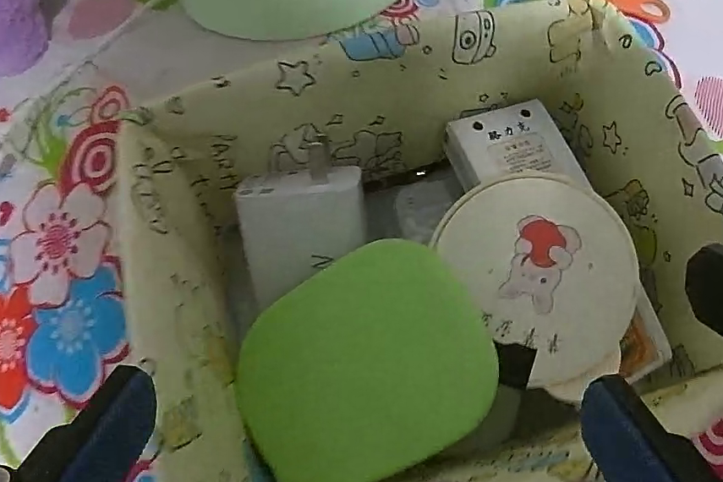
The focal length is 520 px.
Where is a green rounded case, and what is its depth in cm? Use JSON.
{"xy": [360, 378], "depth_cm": 16.6}
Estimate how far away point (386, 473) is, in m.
0.153
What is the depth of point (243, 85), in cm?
17.0
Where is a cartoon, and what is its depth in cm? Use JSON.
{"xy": [538, 276], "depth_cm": 16.6}
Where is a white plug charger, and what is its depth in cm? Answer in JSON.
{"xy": [301, 226], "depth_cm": 19.0}
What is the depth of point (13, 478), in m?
0.065
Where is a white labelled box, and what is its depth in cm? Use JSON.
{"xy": [508, 150], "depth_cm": 19.8}
